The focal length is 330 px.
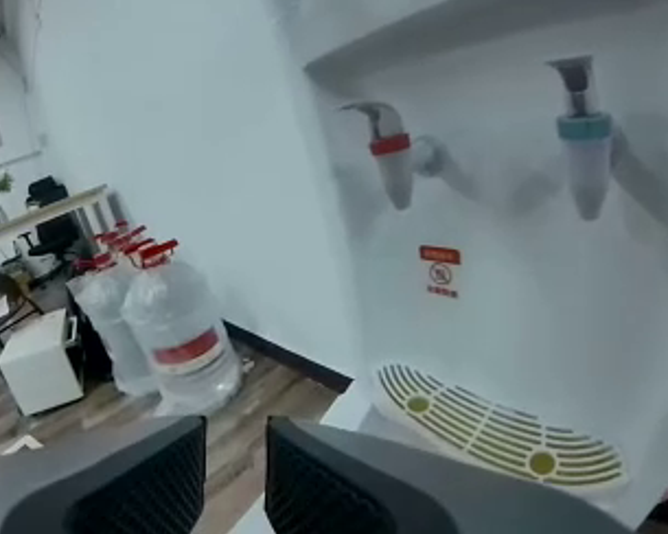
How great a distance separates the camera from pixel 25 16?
4.777 ft

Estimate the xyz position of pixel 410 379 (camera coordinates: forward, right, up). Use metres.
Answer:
(0.311, 0.074, -0.104)

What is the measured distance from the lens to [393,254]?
0.937ft

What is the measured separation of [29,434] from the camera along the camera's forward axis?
76.3 cm

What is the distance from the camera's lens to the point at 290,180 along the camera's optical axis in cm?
69.2

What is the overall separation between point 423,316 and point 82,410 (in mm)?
1213

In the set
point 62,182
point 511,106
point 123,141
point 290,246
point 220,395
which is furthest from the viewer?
point 62,182

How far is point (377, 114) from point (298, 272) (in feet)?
2.068

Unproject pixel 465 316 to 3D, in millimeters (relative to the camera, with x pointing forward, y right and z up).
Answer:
(269, 106, -39)

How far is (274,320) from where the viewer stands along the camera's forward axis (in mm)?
975

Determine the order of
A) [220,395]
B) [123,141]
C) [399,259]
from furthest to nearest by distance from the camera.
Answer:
[123,141] → [220,395] → [399,259]

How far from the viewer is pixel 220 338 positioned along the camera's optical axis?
2.952 ft

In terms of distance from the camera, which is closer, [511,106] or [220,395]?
[511,106]

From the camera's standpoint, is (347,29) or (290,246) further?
(290,246)

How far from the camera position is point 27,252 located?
2.454 meters

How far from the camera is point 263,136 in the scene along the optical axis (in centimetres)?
67.9

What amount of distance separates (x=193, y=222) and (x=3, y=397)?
1.238 meters

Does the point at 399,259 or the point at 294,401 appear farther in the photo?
the point at 294,401

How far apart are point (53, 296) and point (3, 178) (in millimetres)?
1448

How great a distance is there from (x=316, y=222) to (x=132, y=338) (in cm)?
68.2

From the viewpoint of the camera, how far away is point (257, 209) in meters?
0.801

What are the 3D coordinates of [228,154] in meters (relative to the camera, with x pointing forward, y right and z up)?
(0.777, -0.256, 0.288)

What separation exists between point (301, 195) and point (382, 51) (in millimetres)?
508
